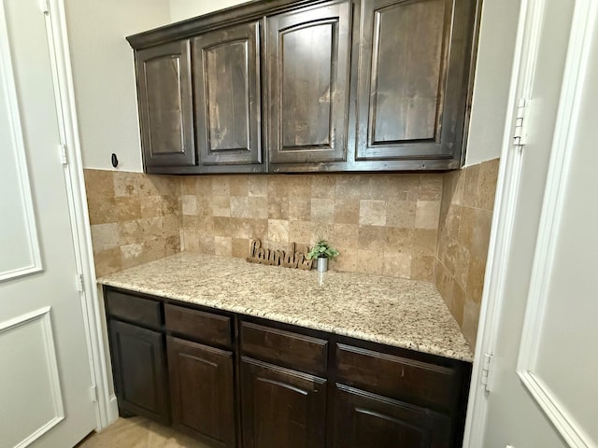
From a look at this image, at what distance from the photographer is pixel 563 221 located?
1.69 feet

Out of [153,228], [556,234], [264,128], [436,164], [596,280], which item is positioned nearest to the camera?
[596,280]

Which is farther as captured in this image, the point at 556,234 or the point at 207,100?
the point at 207,100

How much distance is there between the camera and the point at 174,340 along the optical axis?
132 cm

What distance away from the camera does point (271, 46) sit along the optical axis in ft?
4.09

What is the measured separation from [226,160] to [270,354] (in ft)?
3.39

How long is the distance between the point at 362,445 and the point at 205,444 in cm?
101

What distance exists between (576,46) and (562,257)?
1.36ft

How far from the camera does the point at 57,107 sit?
1242 millimetres

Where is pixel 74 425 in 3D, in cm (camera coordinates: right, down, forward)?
(-126, 112, 142)

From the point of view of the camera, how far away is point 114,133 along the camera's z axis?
150 cm

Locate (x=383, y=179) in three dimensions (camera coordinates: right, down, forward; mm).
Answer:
(493, -259, 1477)

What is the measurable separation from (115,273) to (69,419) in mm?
806

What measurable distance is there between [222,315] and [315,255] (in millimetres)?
650

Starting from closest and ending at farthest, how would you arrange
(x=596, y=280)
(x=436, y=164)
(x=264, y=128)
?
1. (x=596, y=280)
2. (x=436, y=164)
3. (x=264, y=128)

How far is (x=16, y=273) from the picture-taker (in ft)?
3.77

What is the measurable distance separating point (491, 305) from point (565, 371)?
10.5 inches

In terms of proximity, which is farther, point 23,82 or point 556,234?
point 23,82

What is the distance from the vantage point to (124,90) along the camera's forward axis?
154cm

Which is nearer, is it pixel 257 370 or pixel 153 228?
pixel 257 370

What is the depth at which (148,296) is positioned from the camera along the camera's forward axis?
1.36m

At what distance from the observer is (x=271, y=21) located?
123 centimetres

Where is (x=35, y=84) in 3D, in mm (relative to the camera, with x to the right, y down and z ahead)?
(-1211, -641, 1163)
